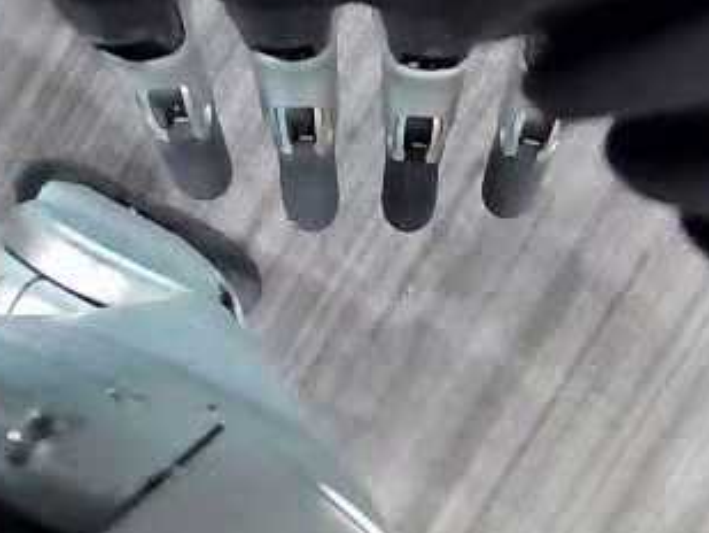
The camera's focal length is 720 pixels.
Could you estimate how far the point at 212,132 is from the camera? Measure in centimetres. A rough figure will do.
16
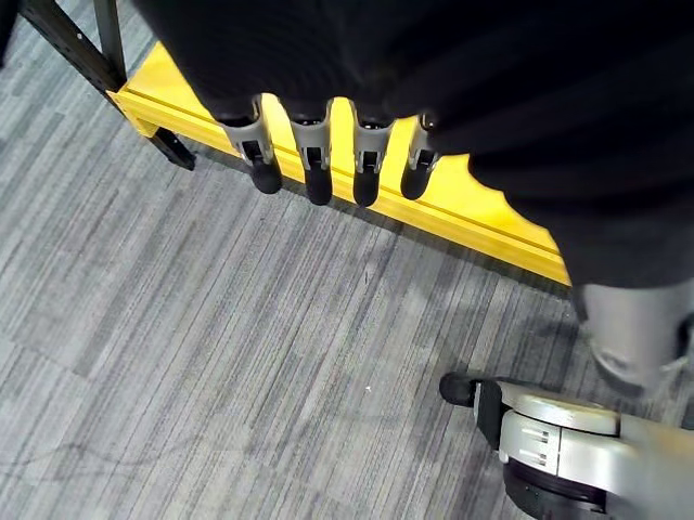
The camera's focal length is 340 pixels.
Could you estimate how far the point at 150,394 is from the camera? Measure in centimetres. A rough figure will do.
61
